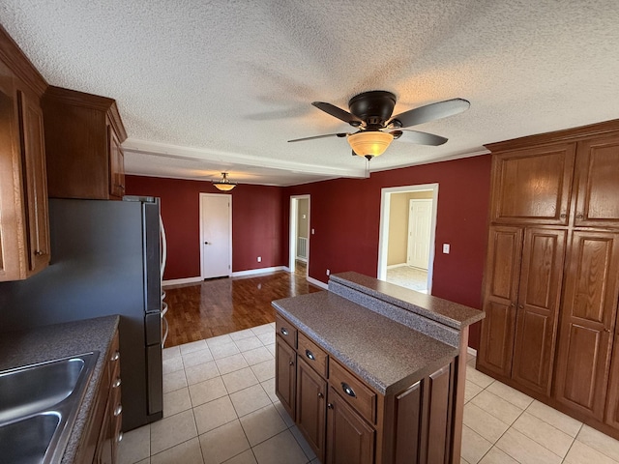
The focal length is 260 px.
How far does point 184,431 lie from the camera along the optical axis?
1.88 meters

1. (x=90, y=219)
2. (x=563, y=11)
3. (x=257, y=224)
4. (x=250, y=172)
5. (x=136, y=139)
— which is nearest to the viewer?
(x=563, y=11)

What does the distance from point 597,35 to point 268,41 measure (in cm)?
125

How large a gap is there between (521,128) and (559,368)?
78.5 inches

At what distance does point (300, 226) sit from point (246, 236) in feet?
7.28

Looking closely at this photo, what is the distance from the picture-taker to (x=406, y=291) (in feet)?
6.25

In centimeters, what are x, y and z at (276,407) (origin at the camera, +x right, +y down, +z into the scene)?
(-28, 145, 212)

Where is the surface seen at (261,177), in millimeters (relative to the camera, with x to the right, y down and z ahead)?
(-965, -1102, 5168)

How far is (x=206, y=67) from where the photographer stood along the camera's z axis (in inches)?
48.8

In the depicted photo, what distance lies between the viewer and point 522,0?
0.83m

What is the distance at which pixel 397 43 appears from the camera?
41.3 inches

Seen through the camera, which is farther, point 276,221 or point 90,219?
point 276,221

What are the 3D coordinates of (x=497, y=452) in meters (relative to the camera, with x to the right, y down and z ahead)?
(1.29, 1.51, 1.76)

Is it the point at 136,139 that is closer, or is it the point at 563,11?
the point at 563,11

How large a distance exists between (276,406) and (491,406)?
1.83m

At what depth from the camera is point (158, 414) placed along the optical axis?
197 cm

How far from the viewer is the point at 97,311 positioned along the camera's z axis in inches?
67.9

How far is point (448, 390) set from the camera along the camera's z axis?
4.59ft

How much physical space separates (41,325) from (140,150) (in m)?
1.68

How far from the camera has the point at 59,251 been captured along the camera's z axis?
160 cm

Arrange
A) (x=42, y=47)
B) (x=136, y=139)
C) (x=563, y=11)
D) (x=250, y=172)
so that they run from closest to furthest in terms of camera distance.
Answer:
(x=563, y=11), (x=42, y=47), (x=136, y=139), (x=250, y=172)

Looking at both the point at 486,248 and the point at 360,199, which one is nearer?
the point at 486,248

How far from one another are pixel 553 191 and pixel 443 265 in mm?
1410
